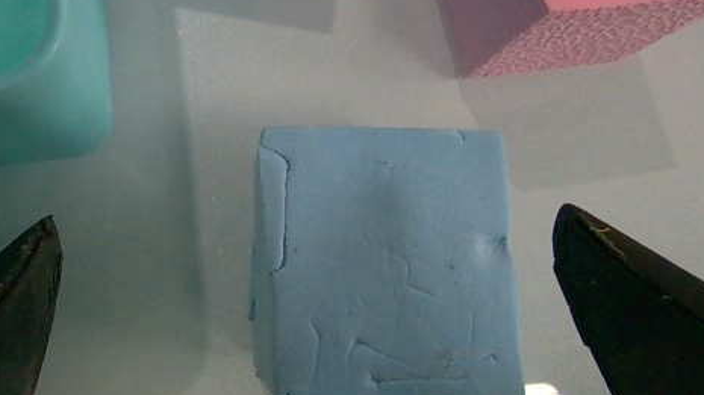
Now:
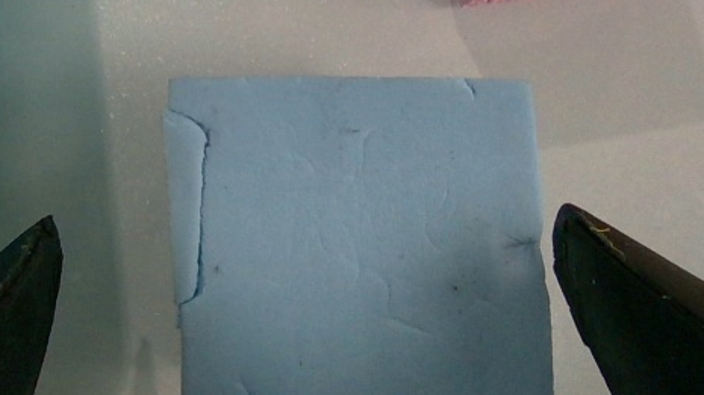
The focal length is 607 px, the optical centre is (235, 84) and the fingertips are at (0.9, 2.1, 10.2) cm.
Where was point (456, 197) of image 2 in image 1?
[452, 208]
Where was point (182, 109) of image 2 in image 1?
[272, 146]
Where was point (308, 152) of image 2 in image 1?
[353, 176]
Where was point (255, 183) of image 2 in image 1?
[319, 195]
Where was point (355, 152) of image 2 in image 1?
[384, 176]
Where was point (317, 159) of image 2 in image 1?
[359, 181]
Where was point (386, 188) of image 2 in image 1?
[406, 200]
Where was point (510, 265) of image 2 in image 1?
[488, 253]
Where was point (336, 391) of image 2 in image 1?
[374, 332]
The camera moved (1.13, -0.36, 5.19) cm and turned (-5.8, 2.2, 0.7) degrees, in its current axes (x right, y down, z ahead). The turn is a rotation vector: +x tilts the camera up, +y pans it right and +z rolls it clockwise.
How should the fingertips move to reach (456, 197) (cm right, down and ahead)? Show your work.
Same point in image 1: (452, 208)
Lens distortion: small
With the camera's turn undone = (452, 208) rotated by (5.8, -2.2, -0.7) degrees = (424, 141)
Shift in y = 141 - 197 = -56 px
Pixels from centre = 141 - 84 = 57 px
Depth = (focal length * move down - pixels from centre * move ahead) / shift = (607 * (-0.36) - 57 * 5.19) / (-56) = (-218.52 - 295.83) / (-56) = -514.35 / (-56) = 9.2 cm
Right of the camera = (x - centre x) * depth / focal length = (456 - 235) * 9.2 / 607 = 3.3 cm
Down from the camera = (y - centre y) * depth / focal length = (197 - 84) * 9.2 / 607 = 1.7 cm
From the fingertips = (right, down, depth) - fingertips = (3.3, 1.7, 9.2) - (0.9, 2.1, 10.2) = (2.4, -0.4, -1.0) cm
Between the fingers? maybe
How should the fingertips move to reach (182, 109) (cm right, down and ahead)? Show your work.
Same point in image 1: (272, 146)
Lens distortion: small
With the camera's turn undone = (272, 146) rotated by (5.8, -2.2, -0.7) degrees = (249, 84)
Shift in x = 249 - 182 = 67 px
Pixels from centre = 249 - 235 = 14 px
Depth = (focal length * move right - pixels from centre * move ahead) / shift = (607 * 1.13 - 14 * 5.19) / 67 = (685.91 - 72.66) / 67 = 613.25 / 67 = 9.2 cm
Right of the camera = (x - centre x) * depth / focal length = (182 - 235) * 9.2 / 607 = -0.8 cm
Down from the camera = (y - centre y) * depth / focal length = (109 - 84) * 9.2 / 607 = 0.4 cm
From the fingertips = (right, down, depth) - fingertips = (-0.8, 0.4, 9.2) - (0.9, 2.1, 10.2) = (-1.7, -1.7, -1.0) cm
Between the fingers? no
